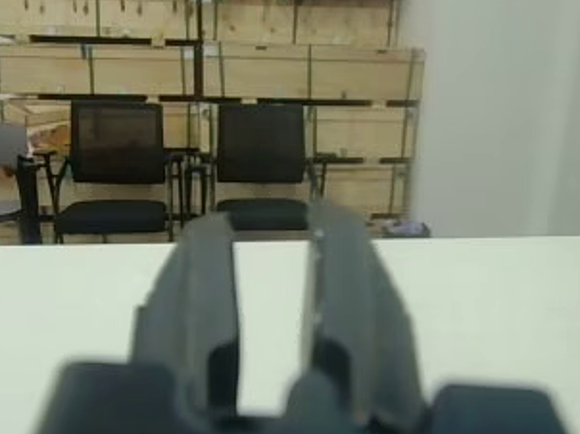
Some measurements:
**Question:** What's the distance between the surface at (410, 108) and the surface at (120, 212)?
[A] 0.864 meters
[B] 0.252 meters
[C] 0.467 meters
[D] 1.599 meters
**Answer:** D

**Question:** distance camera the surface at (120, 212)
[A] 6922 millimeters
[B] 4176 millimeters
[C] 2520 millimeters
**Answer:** C

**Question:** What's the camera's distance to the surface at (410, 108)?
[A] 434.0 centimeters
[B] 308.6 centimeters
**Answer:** B

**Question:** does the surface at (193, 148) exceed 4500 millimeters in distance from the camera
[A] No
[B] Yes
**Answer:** A

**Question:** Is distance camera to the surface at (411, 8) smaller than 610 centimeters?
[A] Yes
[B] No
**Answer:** A

